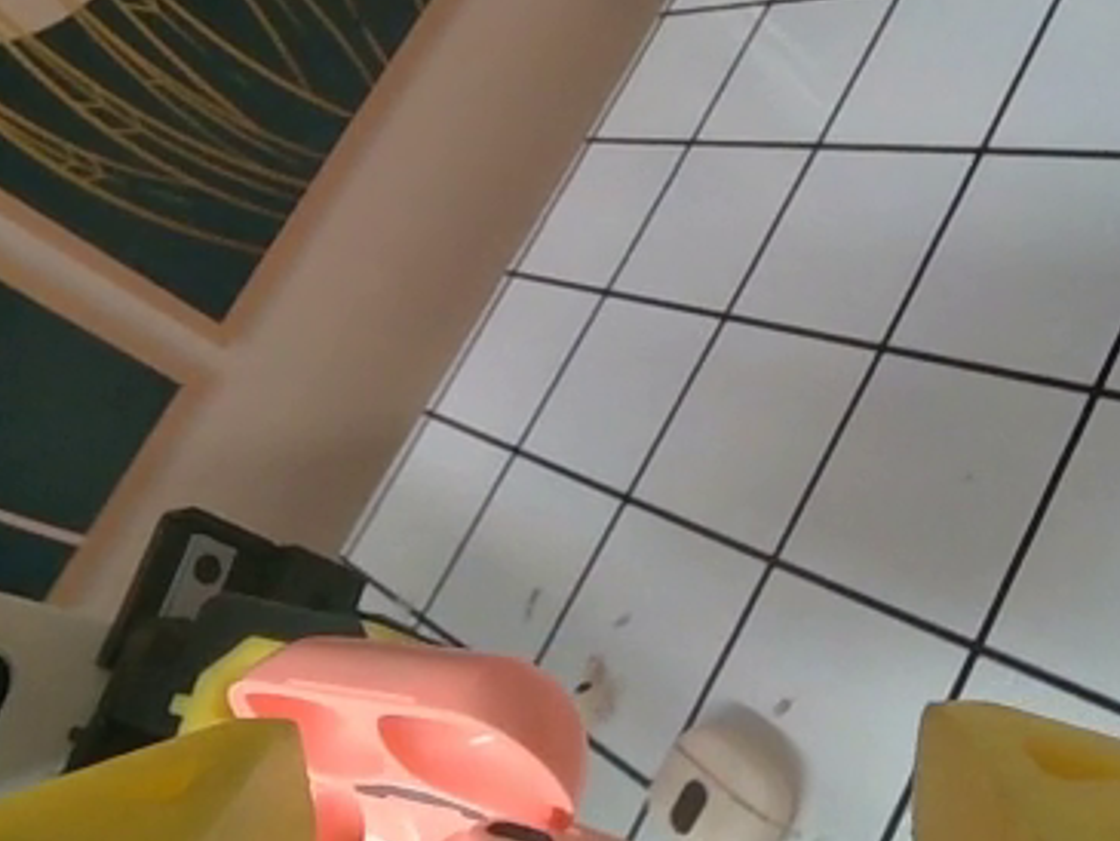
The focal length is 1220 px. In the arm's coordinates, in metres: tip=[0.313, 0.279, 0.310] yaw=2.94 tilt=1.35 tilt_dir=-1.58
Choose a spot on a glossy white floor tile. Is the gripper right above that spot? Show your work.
Glossy white floor tile: at (1054, 336)
Spot straight below the gripper: below the picture
Offset right in the picture ≈ -0.014 m
Offset up in the picture ≈ 0.283 m
Picture right, in the arm's axes = (cos(yaw), sin(yaw)) = (cos(2.94), sin(2.94)) = (-0.980, 0.200)
Picture up, in the arm's axes = (-sin(yaw), cos(yaw)) = (-0.200, -0.980)
Move = offset right × picture right + offset up × picture up = -0.014 × (-0.980, 0.200) + 0.283 × (-0.200, -0.980) = (-0.043, -0.280) m
New position = tip + move = (0.313, 0.279) + (-0.043, -0.280) = (0.270, -0.001) m
Distance to move = √((-0.043)² + (-0.280)²) = 0.283 m
Lined up (within 0.02 m)? 0.283 ≥ 0.02, so no
